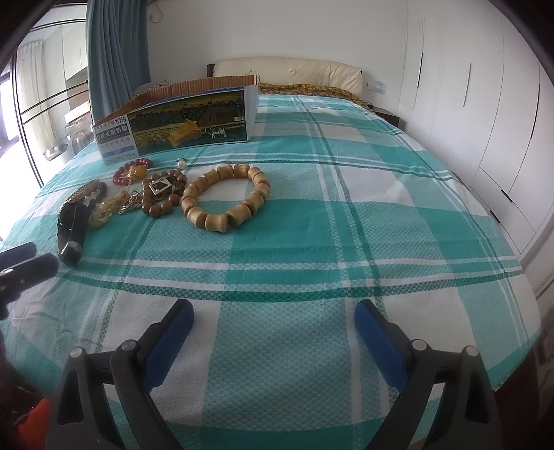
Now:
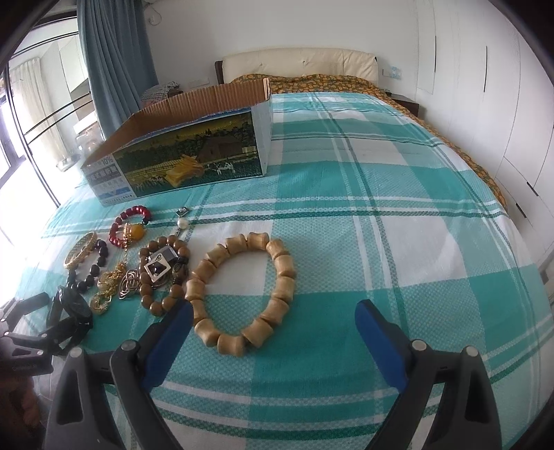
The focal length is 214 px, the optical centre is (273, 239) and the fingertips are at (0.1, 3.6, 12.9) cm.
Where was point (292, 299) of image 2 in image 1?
[266, 199]
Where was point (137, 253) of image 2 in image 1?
[140, 185]
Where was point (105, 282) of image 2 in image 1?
[108, 202]
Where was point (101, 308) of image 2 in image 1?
[101, 220]
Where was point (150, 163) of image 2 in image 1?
[158, 125]
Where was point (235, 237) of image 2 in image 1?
[225, 166]
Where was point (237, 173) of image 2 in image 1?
[227, 137]
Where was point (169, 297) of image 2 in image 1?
[168, 202]
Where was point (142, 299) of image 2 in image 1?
[143, 206]
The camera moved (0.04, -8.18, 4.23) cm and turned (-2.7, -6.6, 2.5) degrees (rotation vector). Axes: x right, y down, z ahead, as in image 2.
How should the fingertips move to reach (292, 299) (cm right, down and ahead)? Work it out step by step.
Same point in image 1: (266, 199)
Lens distortion: small
With the camera's turn undone = (266, 199) rotated by (2.7, 6.6, -2.5) degrees = (289, 188)
Parallax in y = 188 − 299 = -111 px
Pixels from centre = 188 − 239 = -51 px
Depth = (focal length × move down − pixels from centre × move ahead) / parallax = (214 × (-8.18) − (-51) × 4.23) / (-111) = (-1750.52 − (-215.73)) / (-111) = -1534.79 / (-111) = 13.8 cm
Right of the camera ≈ 1.3 cm
Down from the camera ≈ 4.0 cm
Offset = (right, down, depth) − fingertips = (1.3, 4.0, 13.8) − (0.1, 3.6, 12.9) = (1.2, 0.4, 0.9) cm
If I closed now, would that point be between the fingertips? maybe
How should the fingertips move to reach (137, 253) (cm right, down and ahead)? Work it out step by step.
Same point in image 1: (140, 185)
Lens distortion: too large to triangulate
Depth ≈ 18.5 cm
Right of the camera ≈ -13.8 cm
Down from the camera ≈ 1.5 cm
Offset = (right, down, depth) − fingertips = (-13.8, 1.5, 18.5) − (0.1, 3.6, 12.9) = (-13.9, -2.1, 5.6) cm
If I closed now, would that point be between the fingertips? no
